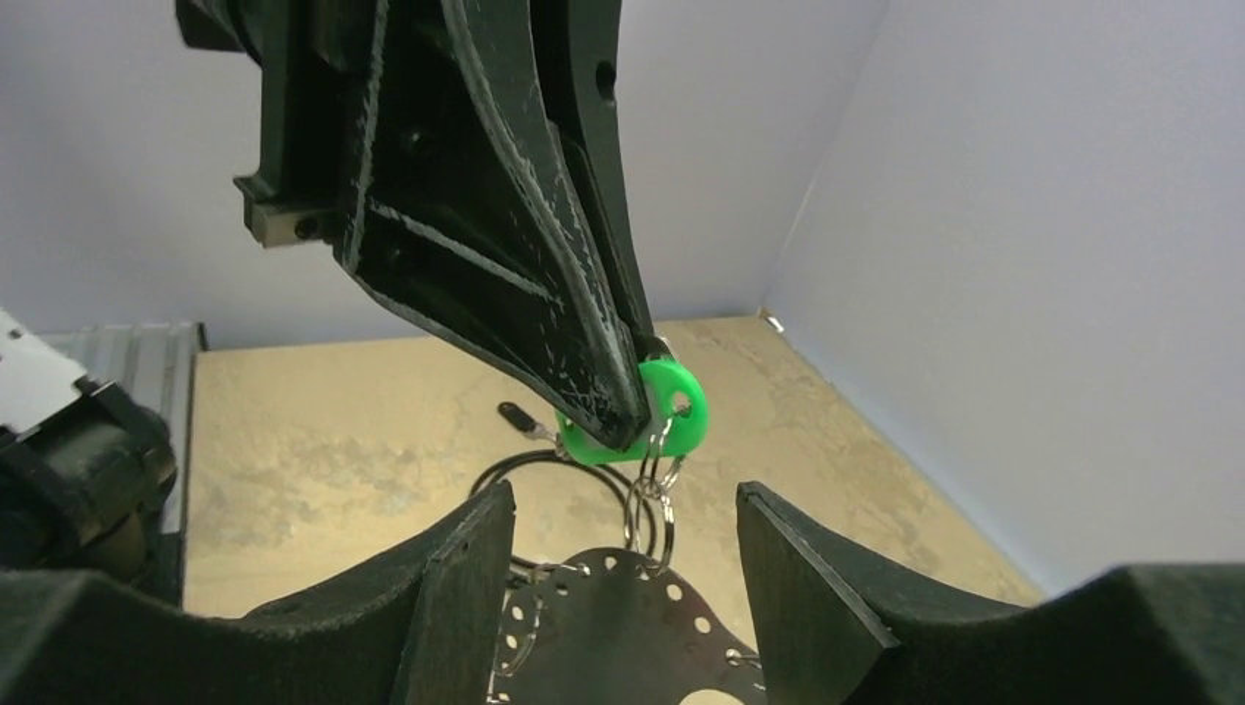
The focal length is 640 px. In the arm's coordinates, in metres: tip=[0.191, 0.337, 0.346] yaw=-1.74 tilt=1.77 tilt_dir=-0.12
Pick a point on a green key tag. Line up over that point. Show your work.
Green key tag: at (667, 378)
Spot straight below the gripper: (626, 473)
Error right in the image ≈ 0.004 m
Error up in the image ≈ 0.005 m
Image right, in the arm's axes = (cos(yaw), sin(yaw)) = (cos(-1.74), sin(-1.74)) = (-0.168, -0.986)
Image up, in the arm's axes = (-sin(yaw), cos(yaw)) = (0.986, -0.168)
Move = error right × image right + error up × image up = 0.004 × (-0.168, -0.986) + 0.005 × (0.986, -0.168) = (0.004, -0.005) m
Target = tip + move = (0.191, 0.337) + (0.004, -0.005) = (0.195, 0.332) m
Length of the move = √(0.004² + (-0.005)²) = 0.006 m
Lined up to begin with (within 0.02 m)? 0.006 < 0.02, so yes
